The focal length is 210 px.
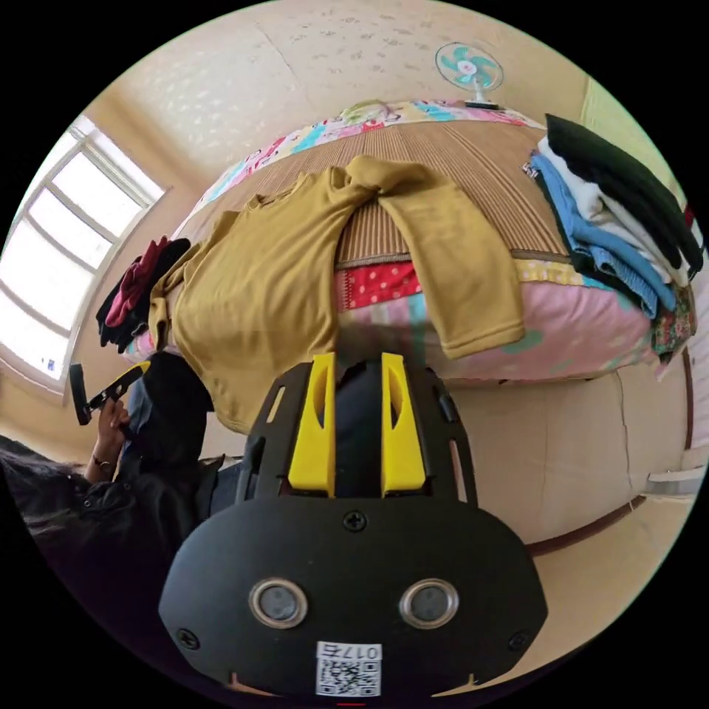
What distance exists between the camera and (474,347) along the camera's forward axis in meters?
0.244

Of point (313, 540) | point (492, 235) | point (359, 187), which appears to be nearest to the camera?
point (313, 540)

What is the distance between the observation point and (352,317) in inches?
12.37

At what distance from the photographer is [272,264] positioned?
14.08 inches

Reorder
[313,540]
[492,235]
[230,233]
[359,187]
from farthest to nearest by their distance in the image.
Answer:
[230,233]
[359,187]
[492,235]
[313,540]

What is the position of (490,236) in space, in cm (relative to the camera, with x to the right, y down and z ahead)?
(20.1, -18.5, 23.4)

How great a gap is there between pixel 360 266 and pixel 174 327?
0.525 m

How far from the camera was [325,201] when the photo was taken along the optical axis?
0.370 metres

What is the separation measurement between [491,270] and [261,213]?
601 millimetres

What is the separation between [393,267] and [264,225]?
15.26 inches

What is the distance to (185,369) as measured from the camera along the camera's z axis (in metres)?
0.593

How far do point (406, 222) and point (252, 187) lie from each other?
0.913m

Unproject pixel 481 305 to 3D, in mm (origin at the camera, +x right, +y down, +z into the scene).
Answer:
(171, -75, 240)

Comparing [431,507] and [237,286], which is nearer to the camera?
[431,507]

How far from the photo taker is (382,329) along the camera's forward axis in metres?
0.319

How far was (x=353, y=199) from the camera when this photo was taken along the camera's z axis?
1.096ft

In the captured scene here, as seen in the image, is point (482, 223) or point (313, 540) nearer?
point (313, 540)

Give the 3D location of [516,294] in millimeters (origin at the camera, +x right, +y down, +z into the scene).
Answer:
(221, -92, 222)

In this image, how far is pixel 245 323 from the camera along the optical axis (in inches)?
13.99

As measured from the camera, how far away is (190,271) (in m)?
0.494

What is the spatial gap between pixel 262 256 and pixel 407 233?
0.973 ft

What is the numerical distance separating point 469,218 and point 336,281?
0.245 meters

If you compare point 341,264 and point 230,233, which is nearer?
point 341,264
